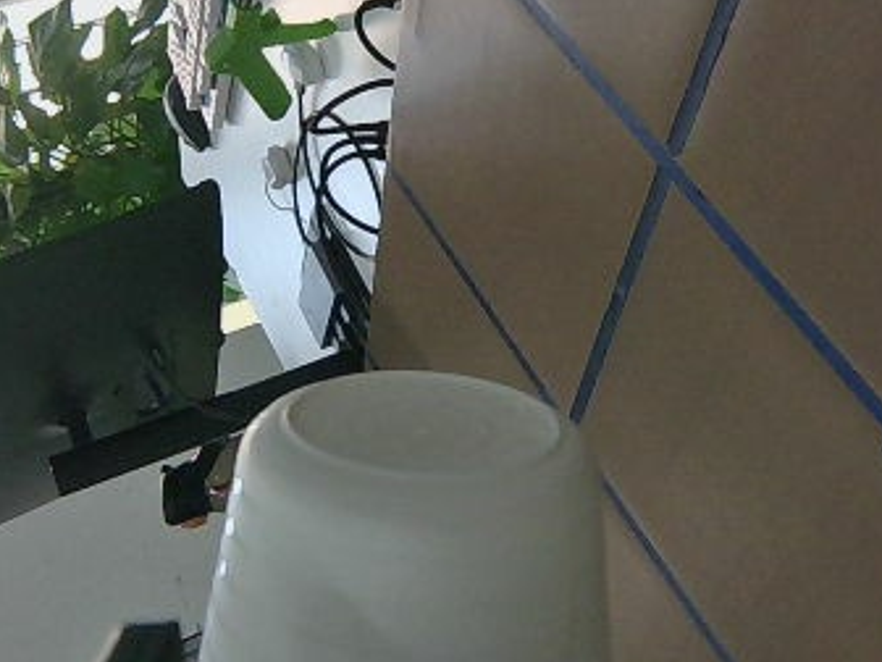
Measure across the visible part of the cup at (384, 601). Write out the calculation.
Actual size ≈ 5.9 cm
Endpoints: (211, 601), (605, 601)
Size in pixels = 605 - 211 = 394 px
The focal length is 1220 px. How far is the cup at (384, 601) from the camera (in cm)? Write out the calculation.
Depth = focal length · actual size / size in pixels = 1220 · 5.9 / 394 = 18.3 cm
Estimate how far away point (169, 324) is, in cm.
115.7
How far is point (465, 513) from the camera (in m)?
0.169
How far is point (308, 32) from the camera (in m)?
1.058
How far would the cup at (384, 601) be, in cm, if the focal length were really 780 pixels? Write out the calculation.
Depth = focal length · actual size / size in pixels = 780 · 5.9 / 394 = 11.7 cm
